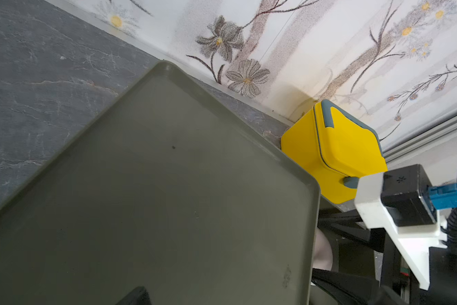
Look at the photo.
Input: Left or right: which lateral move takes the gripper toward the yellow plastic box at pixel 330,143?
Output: right
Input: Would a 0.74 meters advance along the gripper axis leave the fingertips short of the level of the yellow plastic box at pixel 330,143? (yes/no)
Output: no
